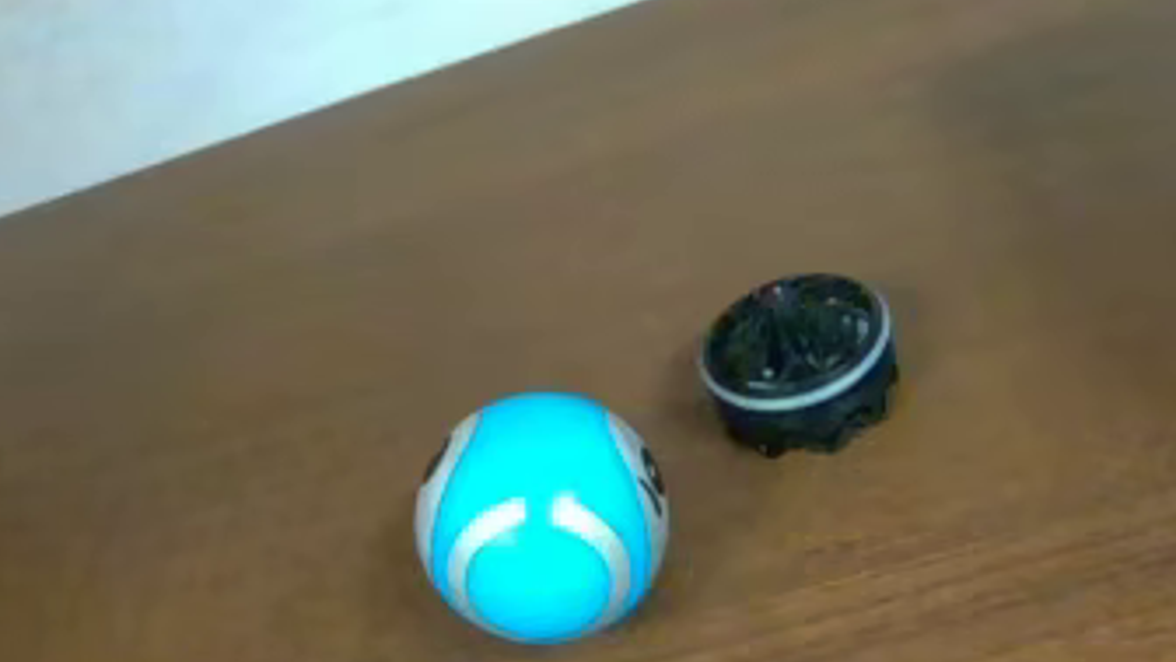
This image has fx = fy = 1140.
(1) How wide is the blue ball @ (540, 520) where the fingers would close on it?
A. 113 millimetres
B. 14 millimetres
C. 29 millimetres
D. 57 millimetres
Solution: D. 57 millimetres
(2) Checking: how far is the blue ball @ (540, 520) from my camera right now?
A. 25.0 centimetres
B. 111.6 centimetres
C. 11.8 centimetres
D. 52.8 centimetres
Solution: A. 25.0 centimetres
